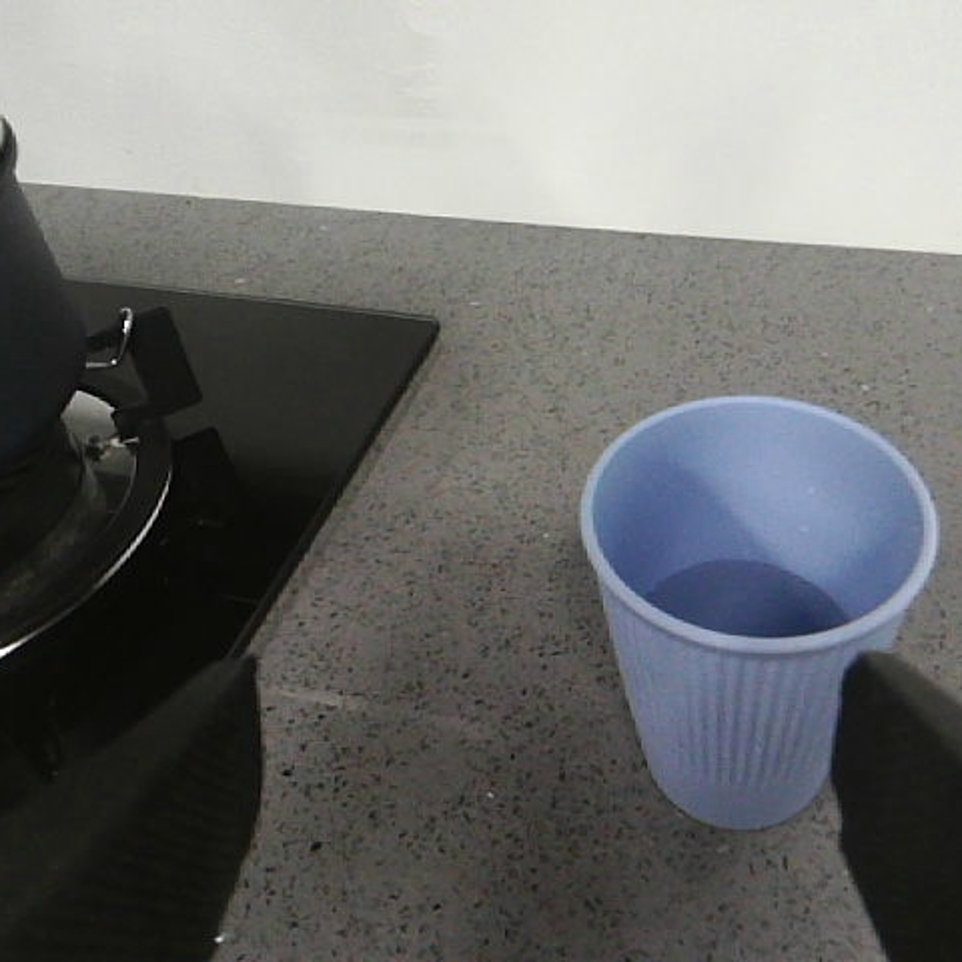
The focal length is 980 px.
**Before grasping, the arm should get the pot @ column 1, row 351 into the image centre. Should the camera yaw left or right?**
Left

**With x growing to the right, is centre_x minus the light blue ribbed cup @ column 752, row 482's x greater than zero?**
No

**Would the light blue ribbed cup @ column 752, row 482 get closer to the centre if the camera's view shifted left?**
No

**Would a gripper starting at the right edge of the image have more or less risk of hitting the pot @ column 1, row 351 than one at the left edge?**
Less

